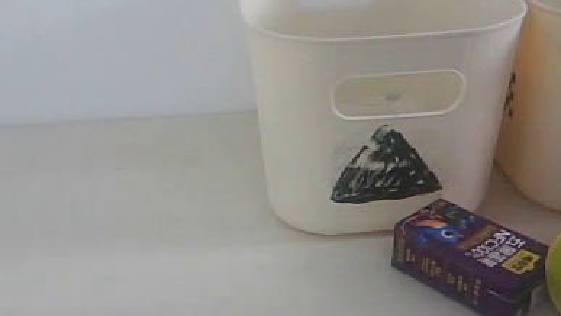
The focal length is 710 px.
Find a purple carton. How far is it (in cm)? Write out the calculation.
Pixel: (480, 263)
Endpoints: (399, 223), (541, 294)
Apparent size = sqrt((541 - 399)^2 + (294 - 223)^2) = 159 px
Physical size ≈ 9.2 cm
Depth = focal length * physical size / apparent size = 710 * 9.2 / 159 = 41.1 cm
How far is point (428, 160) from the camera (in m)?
0.45
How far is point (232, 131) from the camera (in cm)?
64.1
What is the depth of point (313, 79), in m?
0.41
